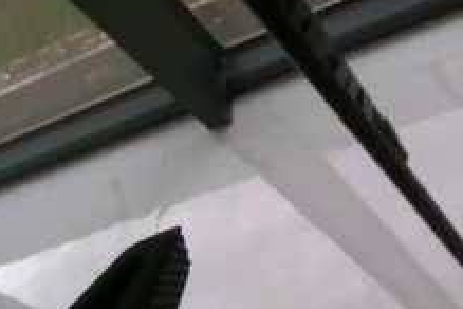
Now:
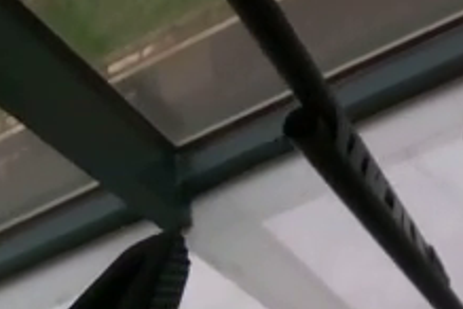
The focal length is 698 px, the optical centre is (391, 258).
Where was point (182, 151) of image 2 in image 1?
[229, 52]
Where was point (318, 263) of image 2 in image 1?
[338, 163]
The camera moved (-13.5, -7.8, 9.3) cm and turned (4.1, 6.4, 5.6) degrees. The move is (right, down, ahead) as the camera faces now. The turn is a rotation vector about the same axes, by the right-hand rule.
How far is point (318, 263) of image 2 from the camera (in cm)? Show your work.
Match in image 1: (338, 163)
Lens distortion: small
Without the rotation = (338, 163) rotated by (-4.1, -6.4, -5.6) degrees = (253, 222)
Disparity in x = 253 − 318 = -65 px
Pixels from centre = 253 − 391 = -138 px
Depth = (focal length × move right − pixels from centre × move ahead) / disparity = (698 × (-13.5) − (-138) × 9.3) / (-65) = (-9423 − (-1283.4)) / (-65) = -8139.6 / (-65) = 125.2 cm
